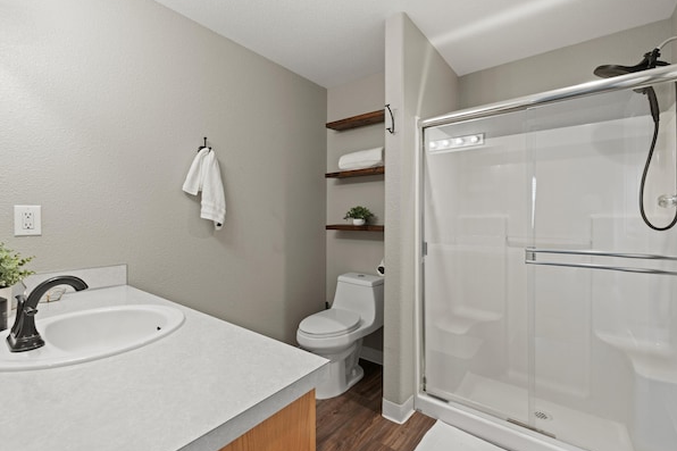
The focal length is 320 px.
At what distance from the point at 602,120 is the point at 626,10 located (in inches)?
29.4

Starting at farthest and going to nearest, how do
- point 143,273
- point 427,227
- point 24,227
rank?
point 427,227
point 143,273
point 24,227

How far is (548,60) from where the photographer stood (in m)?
2.19

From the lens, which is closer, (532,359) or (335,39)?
(532,359)

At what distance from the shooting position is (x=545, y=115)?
165cm

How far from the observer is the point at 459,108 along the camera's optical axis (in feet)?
8.33

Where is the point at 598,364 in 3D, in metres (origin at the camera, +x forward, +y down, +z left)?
(1.60, 0.68, -1.28)

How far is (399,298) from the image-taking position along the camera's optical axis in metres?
1.83

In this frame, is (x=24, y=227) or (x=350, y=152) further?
(x=350, y=152)

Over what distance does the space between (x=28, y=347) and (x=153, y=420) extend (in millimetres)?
513

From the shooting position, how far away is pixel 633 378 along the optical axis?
4.87 ft

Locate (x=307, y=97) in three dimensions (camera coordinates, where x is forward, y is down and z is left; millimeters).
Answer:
(2639, -1052, 258)

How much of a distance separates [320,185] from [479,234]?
1.40 meters

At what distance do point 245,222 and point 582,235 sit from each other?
1.92 m

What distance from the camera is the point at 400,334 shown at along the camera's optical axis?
5.98ft

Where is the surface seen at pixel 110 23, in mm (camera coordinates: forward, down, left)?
(1522, -960, 1082)

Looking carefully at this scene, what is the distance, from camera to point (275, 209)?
7.81ft

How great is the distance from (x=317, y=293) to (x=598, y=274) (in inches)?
74.2

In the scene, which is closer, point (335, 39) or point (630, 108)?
point (630, 108)

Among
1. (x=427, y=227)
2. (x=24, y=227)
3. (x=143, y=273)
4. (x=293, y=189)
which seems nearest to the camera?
(x=24, y=227)

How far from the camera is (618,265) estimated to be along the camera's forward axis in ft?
4.96

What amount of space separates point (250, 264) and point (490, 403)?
5.43 ft

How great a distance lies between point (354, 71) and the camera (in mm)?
2499
